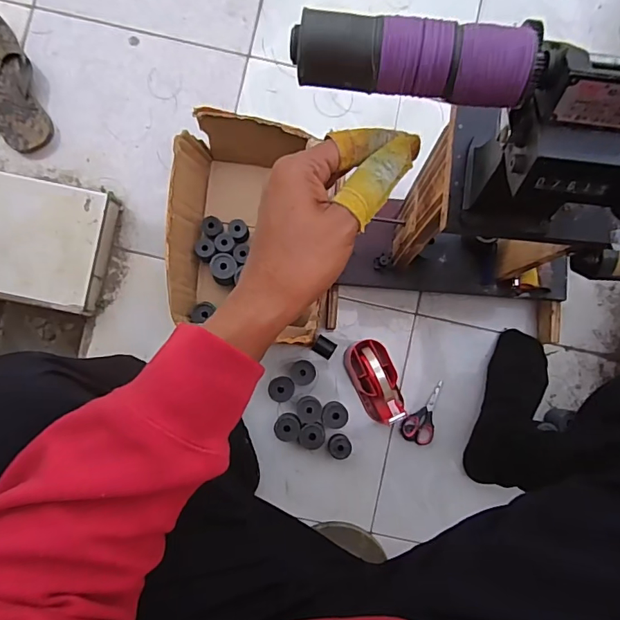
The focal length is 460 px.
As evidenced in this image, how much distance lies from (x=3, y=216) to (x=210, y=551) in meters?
0.64

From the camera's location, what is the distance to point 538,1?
890 millimetres

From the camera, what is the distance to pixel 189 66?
87.7 cm

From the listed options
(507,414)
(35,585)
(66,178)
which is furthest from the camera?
(66,178)

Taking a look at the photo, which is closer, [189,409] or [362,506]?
[189,409]

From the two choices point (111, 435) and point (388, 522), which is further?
point (388, 522)

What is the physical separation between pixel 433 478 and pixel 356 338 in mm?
284

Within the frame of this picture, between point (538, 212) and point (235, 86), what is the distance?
627 mm

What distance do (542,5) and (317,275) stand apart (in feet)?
2.91

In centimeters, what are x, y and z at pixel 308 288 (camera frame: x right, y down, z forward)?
(0.0, -1.2, 31.5)

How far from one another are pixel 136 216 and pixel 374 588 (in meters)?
0.71

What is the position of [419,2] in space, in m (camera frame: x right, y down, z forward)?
(0.203, -0.556, 0.894)

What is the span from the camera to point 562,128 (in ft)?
1.05

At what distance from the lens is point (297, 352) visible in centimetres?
83.0

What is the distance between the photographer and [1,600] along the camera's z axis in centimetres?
24.8

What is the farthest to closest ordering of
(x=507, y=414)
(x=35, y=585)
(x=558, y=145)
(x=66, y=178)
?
(x=66, y=178)
(x=507, y=414)
(x=558, y=145)
(x=35, y=585)

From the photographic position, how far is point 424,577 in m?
0.47

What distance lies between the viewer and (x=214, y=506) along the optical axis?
458mm

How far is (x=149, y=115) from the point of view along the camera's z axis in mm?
879

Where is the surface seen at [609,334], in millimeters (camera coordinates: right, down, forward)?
(553, 49, 836)

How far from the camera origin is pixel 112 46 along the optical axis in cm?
88.5

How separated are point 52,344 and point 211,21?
2.306ft
